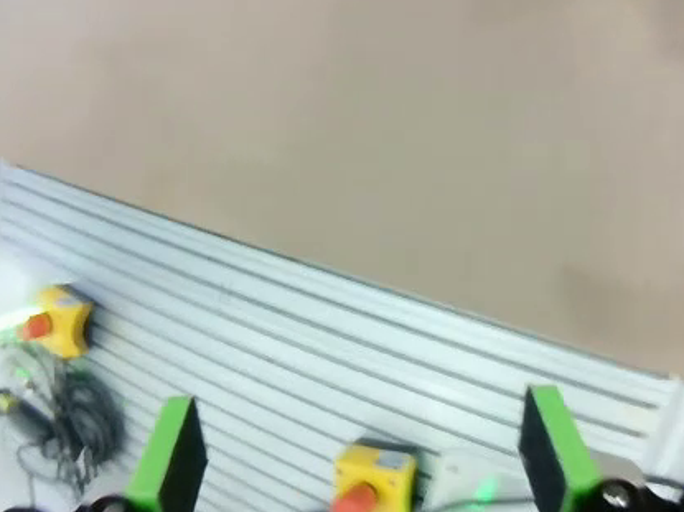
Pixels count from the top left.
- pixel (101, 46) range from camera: 533mm
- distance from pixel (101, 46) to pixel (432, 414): 493mm
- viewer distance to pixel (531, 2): 352mm
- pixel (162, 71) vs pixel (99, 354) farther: Pixel (99, 354)
